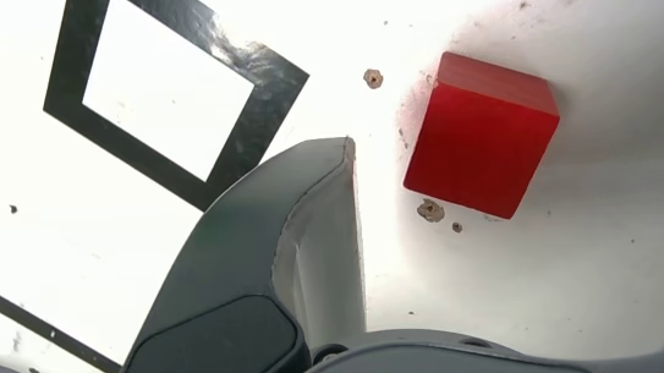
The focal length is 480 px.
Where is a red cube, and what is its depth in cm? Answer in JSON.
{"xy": [492, 118], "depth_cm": 14.9}
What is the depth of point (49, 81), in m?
0.230
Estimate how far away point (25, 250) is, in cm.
29.9
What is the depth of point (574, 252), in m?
0.211
